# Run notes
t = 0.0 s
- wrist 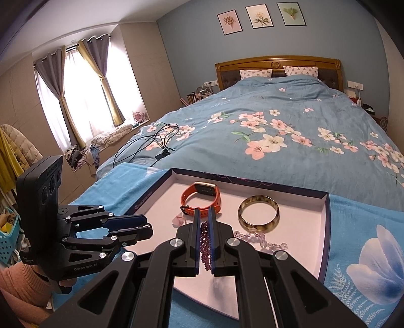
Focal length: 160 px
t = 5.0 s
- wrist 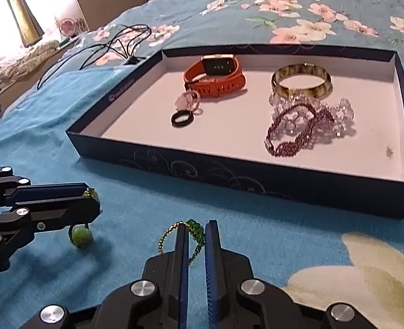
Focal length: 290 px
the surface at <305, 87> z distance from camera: 27 centimetres
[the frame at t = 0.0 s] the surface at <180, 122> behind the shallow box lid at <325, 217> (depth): 90 centimetres
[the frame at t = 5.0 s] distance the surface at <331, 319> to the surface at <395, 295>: 9 centimetres
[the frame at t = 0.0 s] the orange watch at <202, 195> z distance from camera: 27 centimetres
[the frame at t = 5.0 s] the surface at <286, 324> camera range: 6 centimetres
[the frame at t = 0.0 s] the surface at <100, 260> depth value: 10 centimetres
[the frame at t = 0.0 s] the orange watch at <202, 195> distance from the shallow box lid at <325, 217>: 20 centimetres
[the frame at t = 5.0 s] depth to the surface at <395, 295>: 11 centimetres
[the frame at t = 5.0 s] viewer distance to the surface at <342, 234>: 15 centimetres
